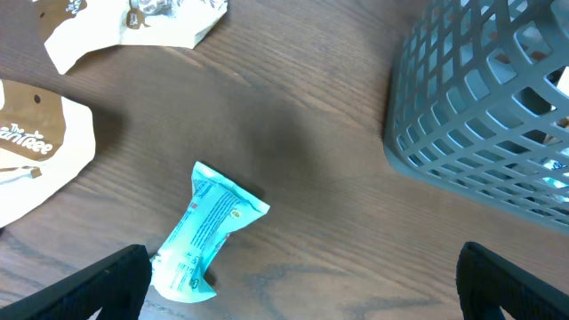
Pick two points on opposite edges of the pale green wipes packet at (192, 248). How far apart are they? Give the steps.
Real size ≈ 11.4 cm
Edge pixels: (163, 296), (234, 183)
Apparent size = √((234 - 163)² + (296 - 183)²) = 133 px
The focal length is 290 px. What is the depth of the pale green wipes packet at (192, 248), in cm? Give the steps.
Depth = focal length · real size / apparent size = 290 · 11.4 / 133 = 24.9 cm
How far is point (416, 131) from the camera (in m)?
0.296
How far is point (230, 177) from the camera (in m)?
0.312
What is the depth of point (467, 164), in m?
0.285
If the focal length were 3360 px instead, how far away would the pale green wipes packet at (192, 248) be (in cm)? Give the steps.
Depth = focal length · real size / apparent size = 3360 · 11.4 / 133 = 288.0 cm
